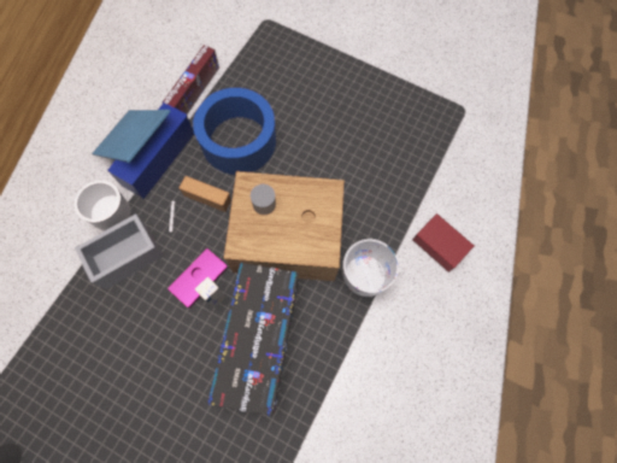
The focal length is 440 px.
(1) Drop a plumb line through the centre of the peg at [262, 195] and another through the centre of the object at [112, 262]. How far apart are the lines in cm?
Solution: 17.8 centimeters
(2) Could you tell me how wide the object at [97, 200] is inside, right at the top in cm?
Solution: 4.8 centimeters
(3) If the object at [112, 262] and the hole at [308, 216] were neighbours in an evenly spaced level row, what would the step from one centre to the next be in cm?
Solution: 22.4 centimeters
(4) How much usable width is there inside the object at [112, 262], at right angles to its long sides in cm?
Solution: 3.8 centimeters
